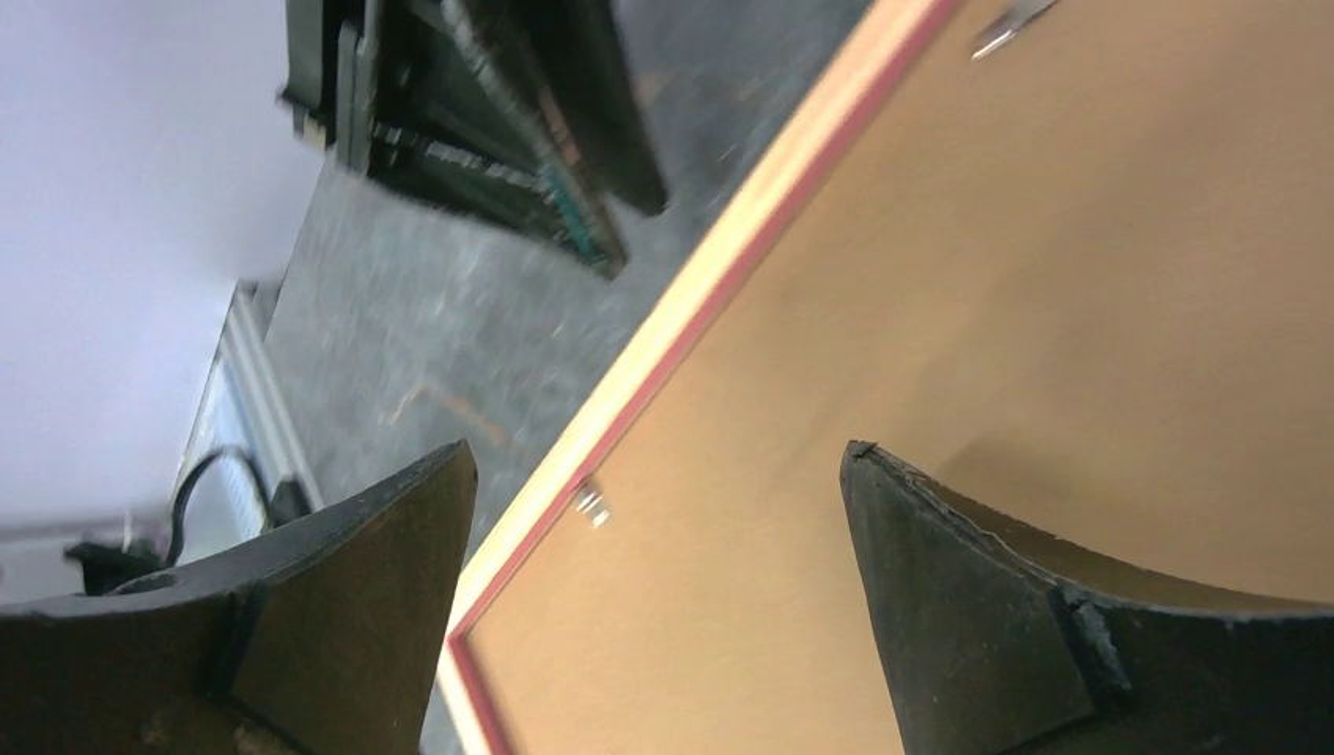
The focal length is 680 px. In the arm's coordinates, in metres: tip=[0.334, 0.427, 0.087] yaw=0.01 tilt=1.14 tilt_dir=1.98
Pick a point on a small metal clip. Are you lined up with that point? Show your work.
Small metal clip: at (590, 504)
Where the gripper would land if lowered straight down: (819, 455)
Offset right in the image ≈ -0.094 m
Offset up in the image ≈ -0.019 m
Image right, in the arm's axes = (cos(yaw), sin(yaw)) = (cos(0.01), sin(0.01)) = (1.000, 0.010)
Image up, in the arm's axes = (-sin(yaw), cos(yaw)) = (-0.010, 1.000)
Move = offset right * image right + offset up * image up = -0.094 * (1.000, 0.010) + (-0.019) * (-0.010, 1.000) = (-0.094, -0.020) m
New position = tip + move = (0.334, 0.427) + (-0.094, -0.020) = (0.240, 0.407) m
Distance to move = sqrt((-0.094)^2 + (-0.020)^2) = 0.096 m
Lined up (within 0.02 m)? 0.096 >= 0.02, so no
